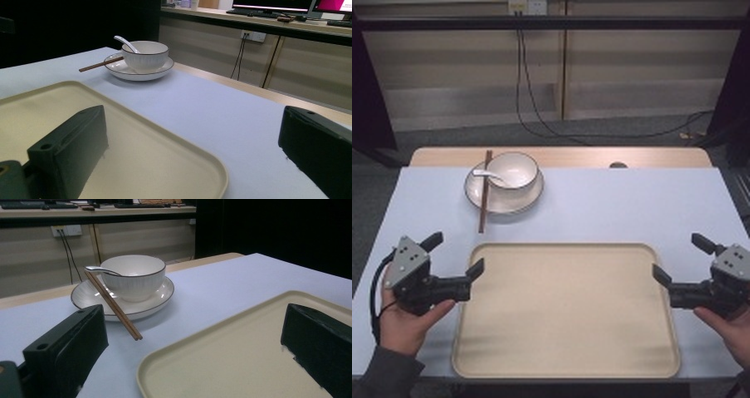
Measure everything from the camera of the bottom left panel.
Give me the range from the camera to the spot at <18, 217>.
Around 37.5 in.

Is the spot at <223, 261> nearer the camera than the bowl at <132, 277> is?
No.

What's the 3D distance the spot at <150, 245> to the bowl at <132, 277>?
Around 53.4 in.

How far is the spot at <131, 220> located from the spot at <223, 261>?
Around 37.2 in.

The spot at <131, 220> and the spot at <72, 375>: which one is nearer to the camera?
The spot at <72, 375>.

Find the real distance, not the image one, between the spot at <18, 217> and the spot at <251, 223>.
Around 55.0 in.

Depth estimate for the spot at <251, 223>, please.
Around 48.9 in.

